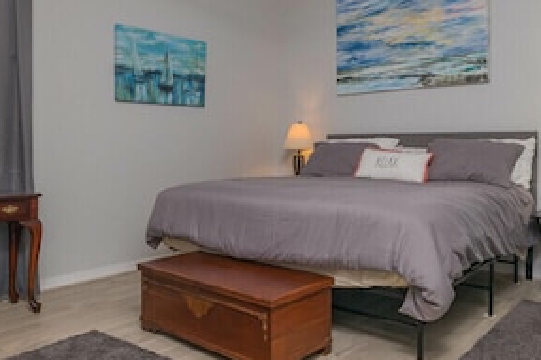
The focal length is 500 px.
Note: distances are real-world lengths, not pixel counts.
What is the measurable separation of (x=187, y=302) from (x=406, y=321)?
1.12 metres

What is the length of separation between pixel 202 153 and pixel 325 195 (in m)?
2.13

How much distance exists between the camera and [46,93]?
3614mm

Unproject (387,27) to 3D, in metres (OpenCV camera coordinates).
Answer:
(1.09, -1.41, 4.45)

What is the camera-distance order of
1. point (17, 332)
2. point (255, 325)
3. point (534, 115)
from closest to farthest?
point (255, 325)
point (17, 332)
point (534, 115)

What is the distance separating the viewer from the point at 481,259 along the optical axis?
2690 millimetres

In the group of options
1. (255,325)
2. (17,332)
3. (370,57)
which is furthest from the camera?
(370,57)

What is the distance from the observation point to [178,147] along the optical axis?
14.8 feet

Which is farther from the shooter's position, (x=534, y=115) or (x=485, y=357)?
(x=534, y=115)

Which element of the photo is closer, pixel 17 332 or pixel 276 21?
pixel 17 332

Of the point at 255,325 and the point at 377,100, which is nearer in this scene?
the point at 255,325

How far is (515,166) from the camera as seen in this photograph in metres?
3.55

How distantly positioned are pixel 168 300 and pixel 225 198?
2.07 feet

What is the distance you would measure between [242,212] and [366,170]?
146 centimetres

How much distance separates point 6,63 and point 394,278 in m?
2.73

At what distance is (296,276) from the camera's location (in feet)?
8.19

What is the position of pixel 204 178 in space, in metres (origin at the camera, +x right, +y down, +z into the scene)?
(-0.59, -0.03, 4.72)

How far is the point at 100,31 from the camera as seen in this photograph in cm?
387

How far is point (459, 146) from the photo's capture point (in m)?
3.68

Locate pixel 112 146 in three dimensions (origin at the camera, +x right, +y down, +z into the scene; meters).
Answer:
(-1.22, -0.28, 4.03)

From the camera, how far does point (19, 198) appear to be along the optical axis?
10.2 feet

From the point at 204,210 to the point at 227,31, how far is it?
2.45 meters

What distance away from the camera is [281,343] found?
222cm
